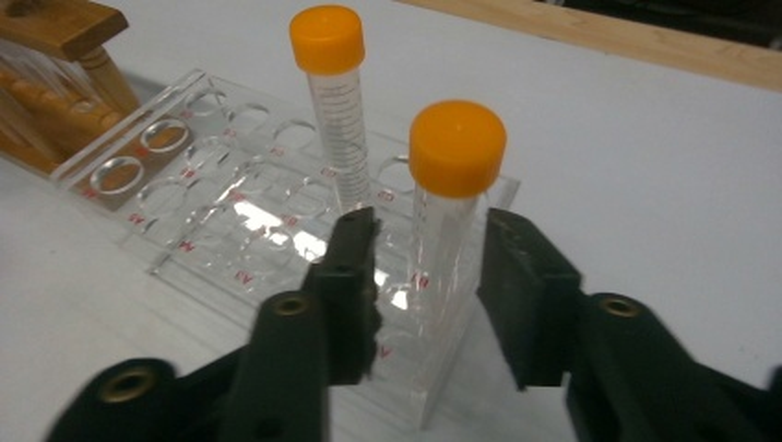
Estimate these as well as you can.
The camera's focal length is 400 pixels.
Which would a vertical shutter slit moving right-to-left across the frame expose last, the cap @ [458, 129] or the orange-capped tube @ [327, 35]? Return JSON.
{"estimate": "the orange-capped tube"}
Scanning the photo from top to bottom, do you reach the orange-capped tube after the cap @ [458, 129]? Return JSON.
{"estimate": "no"}
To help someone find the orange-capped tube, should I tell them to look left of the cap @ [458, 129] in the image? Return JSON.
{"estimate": "yes"}
